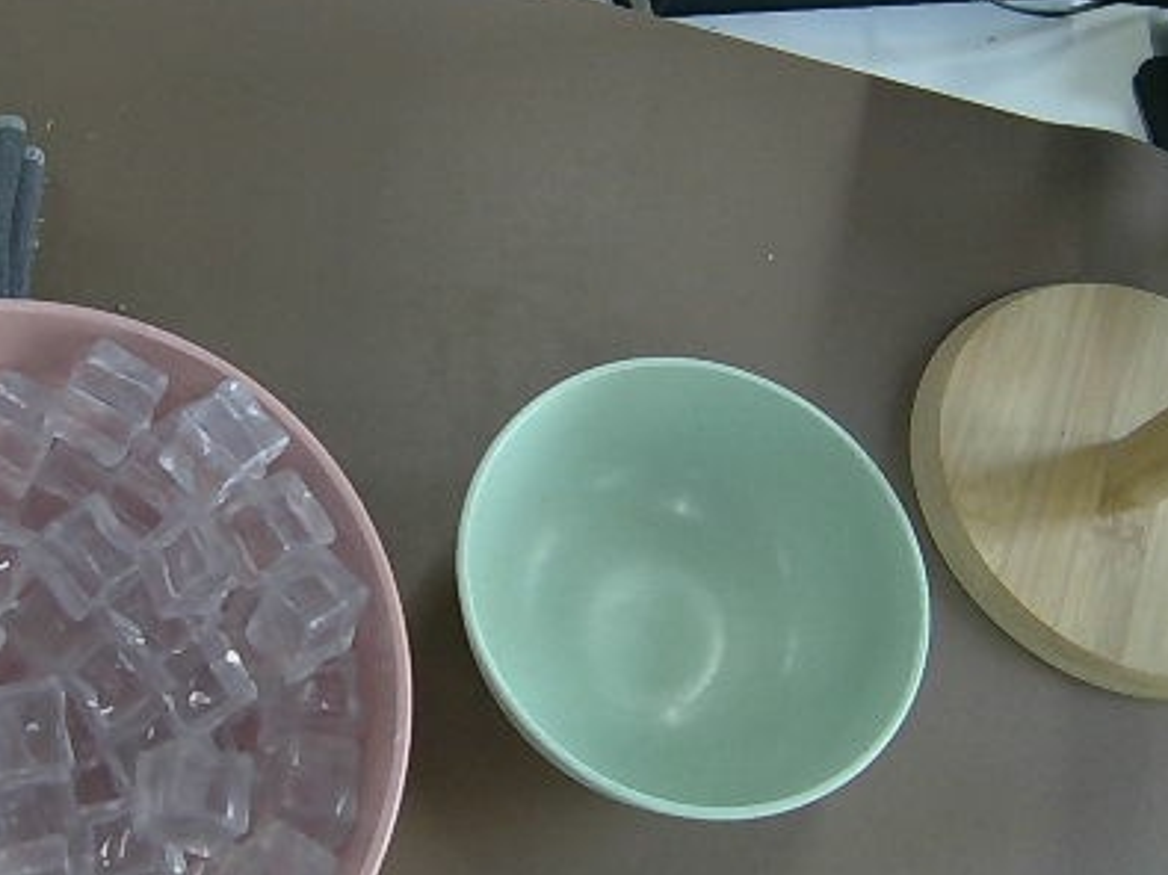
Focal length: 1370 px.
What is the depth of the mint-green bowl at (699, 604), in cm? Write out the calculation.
Real size: about 13.4 cm
Edge pixels: (459, 588), (927, 588)
Size in pixels = 927 - 459 = 468 px
Distance = focal length * real size / size in pixels = 1370 * 13.4 / 468 = 39.2 cm
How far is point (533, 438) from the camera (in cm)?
39.9
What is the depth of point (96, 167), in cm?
47.7
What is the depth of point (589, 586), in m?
0.423
